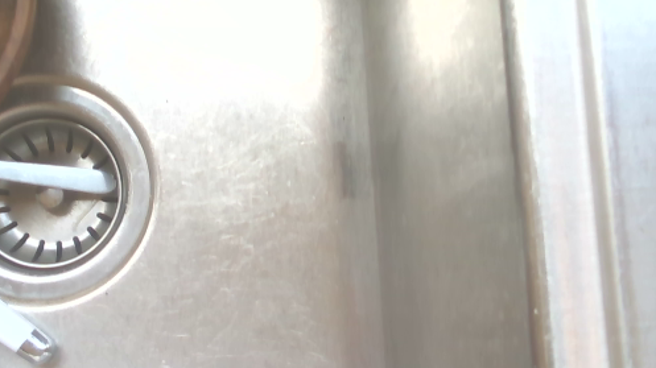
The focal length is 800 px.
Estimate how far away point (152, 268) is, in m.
0.387
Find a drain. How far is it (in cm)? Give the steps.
Location: (37, 227)
Edge pixels: (37, 120), (54, 267)
Span in pixels = sqrt((54 - 37)^2 + (267 - 120)^2) = 148 px
True span ≈ 7.2 cm
Depth = focal length * true span / span in pixels = 800 * 7.2 / 148 = 38.9 cm
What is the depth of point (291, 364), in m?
0.386
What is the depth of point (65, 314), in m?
0.385
